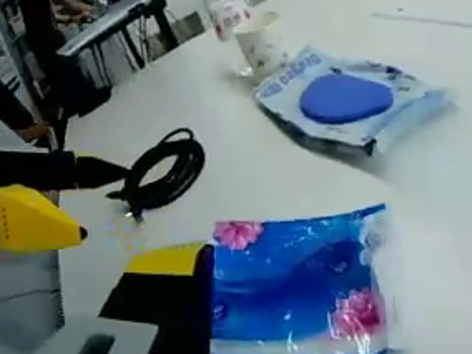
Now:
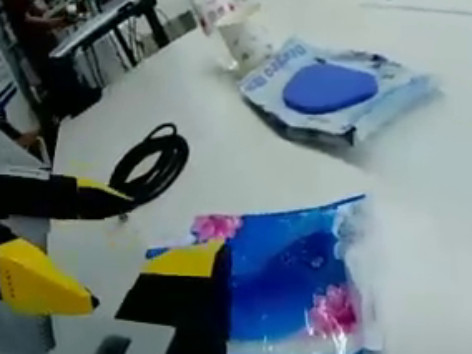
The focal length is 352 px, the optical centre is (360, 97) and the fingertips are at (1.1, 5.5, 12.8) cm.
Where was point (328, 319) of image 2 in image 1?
[351, 322]
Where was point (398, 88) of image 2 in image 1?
[414, 101]
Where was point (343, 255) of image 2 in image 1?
[369, 262]
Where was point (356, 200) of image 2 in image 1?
[377, 209]
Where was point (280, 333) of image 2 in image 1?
[303, 334]
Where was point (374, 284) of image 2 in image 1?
[395, 289]
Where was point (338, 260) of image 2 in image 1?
[363, 266]
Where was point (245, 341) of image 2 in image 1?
[267, 341]
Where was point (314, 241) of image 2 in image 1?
[341, 249]
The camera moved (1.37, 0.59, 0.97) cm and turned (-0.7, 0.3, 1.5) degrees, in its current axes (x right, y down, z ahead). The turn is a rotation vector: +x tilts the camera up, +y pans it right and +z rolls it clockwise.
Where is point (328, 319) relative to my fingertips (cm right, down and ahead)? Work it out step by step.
In image 1: (351, 322)
Lens distortion: too large to triangulate
Depth by eye ≈ 14.9 cm
Right of the camera ≈ -1.6 cm
Down from the camera ≈ 11.1 cm
From the fingertips = (right, down, depth) - fingertips = (-1.6, 11.1, 14.9) - (1.1, 5.5, 12.8) = (-2.7, 5.6, 2.1) cm
If I closed now, would that point be between the fingertips? no
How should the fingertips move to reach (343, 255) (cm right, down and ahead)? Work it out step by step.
In image 1: (369, 262)
Lens distortion: too large to triangulate
Depth by eye ≈ 16.3 cm
Right of the camera ≈ -0.9 cm
Down from the camera ≈ 7.9 cm
From the fingertips = (right, down, depth) - fingertips = (-0.9, 7.9, 16.3) - (1.1, 5.5, 12.8) = (-2.0, 2.4, 3.5) cm
If I closed now, would that point be between the fingertips? no
